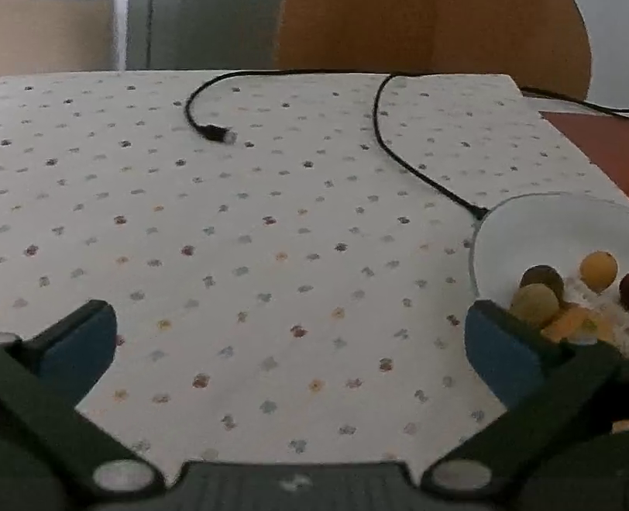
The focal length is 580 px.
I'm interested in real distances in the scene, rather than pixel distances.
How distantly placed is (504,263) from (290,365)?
0.135 m

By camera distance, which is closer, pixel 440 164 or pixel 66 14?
pixel 440 164

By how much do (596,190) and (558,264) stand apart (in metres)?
0.147

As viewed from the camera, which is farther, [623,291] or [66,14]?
[66,14]

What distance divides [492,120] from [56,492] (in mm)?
521

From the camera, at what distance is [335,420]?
25.0 cm

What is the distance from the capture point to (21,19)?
1.331m

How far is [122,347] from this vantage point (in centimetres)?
25.9

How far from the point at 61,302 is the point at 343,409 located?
14.7 cm

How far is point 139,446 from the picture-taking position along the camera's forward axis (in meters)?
0.224

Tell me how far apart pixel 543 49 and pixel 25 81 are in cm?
66.3

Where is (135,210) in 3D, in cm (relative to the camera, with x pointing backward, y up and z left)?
(-33.2, 2.5, 10.7)

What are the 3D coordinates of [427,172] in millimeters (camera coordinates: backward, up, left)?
(-419, 60, -84)

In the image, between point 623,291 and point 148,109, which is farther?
point 148,109

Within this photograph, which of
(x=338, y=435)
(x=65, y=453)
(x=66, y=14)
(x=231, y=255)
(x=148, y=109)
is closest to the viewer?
(x=65, y=453)

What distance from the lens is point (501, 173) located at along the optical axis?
43.7 centimetres

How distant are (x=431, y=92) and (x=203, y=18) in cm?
125.6

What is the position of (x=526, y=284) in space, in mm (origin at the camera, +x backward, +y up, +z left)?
(-307, -18, -117)

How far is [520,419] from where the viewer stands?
7.6 centimetres

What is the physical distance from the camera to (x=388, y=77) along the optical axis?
21.50 inches

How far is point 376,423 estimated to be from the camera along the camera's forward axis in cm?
25.2

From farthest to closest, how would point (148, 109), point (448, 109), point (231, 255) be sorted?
point (448, 109)
point (148, 109)
point (231, 255)

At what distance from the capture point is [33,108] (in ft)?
1.306
